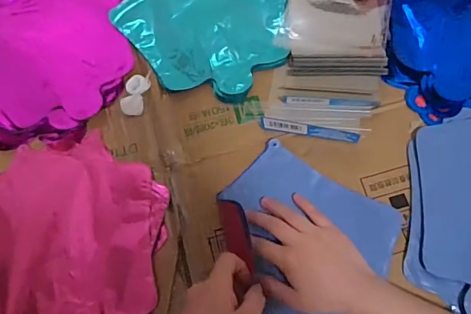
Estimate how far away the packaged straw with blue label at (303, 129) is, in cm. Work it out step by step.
Edge pixels: (260, 122), (359, 139)
Real span ≈ 11.4 cm
Span in the image = √((359 - 260)² + (139 - 122)²) = 100 px
Focal length ≈ 430 px
Distance from the camera = focal length · real span / span in the image = 430 · 11.4 / 100 = 49.0 cm
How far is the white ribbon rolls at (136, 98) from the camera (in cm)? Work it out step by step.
Edge pixels: (140, 74), (128, 116)
Real span ≈ 5.3 cm
Span in the image = √((140 - 128)² + (116 - 74)²) = 44 px
Distance from the camera = focal length · real span / span in the image = 430 · 5.3 / 44 = 51.8 cm
